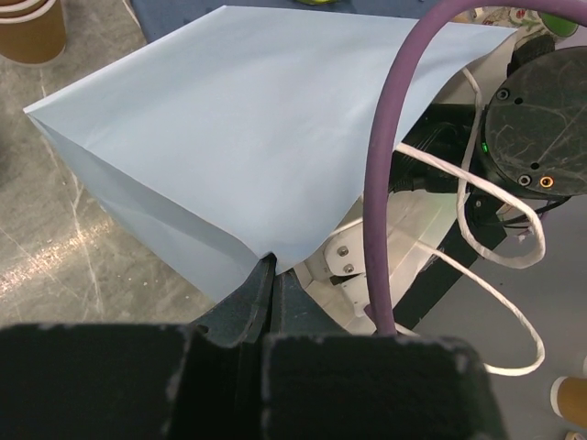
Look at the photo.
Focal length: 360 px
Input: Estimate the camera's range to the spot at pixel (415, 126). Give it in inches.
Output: 8.4 in
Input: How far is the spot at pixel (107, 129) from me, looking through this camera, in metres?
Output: 0.192 m
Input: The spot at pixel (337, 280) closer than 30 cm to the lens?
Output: yep
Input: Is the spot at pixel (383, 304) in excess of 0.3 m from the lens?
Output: nope
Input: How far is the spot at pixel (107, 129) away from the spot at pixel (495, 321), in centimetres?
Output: 56.2 cm
